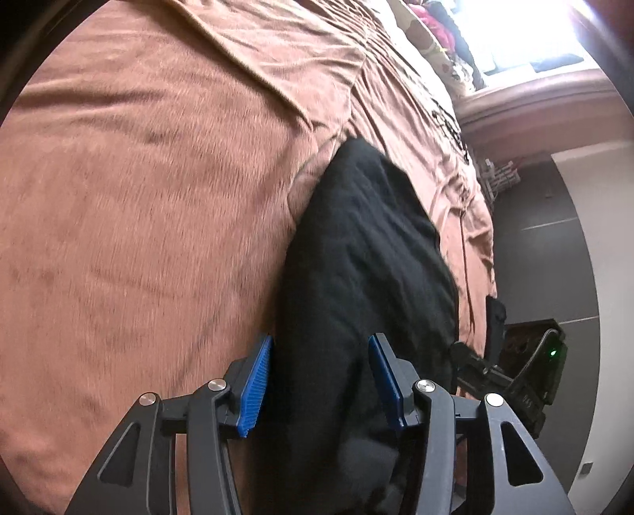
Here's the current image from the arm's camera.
Question: Please report how much more distance separates the camera from the spot at pixel (242, 193) than from the spot at pixel (237, 453). I need it in cm.
Answer: The spot at pixel (242, 193) sits 3 cm further back.

Question: Depth estimate for the spot at pixel (359, 294), please. I need it in cm.
Answer: Close to 13 cm.

Question: So how far away from us is the spot at pixel (361, 282) in this picture? I need it in cm.
Answer: Roughly 13 cm.

